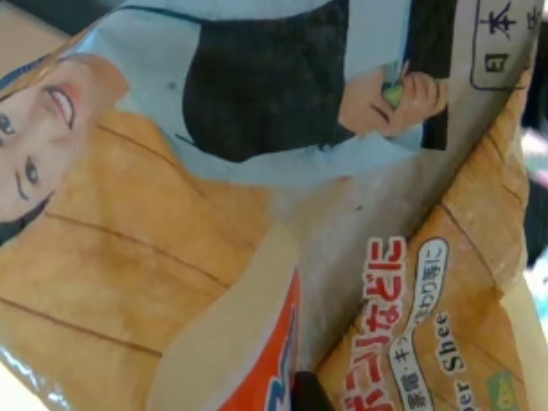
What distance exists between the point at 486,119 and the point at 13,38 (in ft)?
2.538

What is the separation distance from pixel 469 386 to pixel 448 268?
0.023 meters

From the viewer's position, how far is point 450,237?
0.114m

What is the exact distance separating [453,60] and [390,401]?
0.065 metres

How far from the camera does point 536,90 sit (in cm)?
35.7

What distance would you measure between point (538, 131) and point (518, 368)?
287 mm

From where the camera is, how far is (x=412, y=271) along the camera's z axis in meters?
0.113

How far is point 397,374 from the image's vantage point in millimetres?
113

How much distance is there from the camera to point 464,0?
0.108 meters

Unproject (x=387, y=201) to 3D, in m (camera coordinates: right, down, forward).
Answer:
(0.021, -0.001, 0.110)

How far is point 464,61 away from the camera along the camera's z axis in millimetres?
110

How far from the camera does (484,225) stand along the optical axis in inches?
4.53

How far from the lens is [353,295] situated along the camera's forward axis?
11.0cm

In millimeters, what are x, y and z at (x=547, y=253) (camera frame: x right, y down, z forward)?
(190, 34, 417)

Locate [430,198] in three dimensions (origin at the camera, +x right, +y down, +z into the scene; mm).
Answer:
(30, -1, 114)

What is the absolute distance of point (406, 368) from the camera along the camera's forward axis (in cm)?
11.3
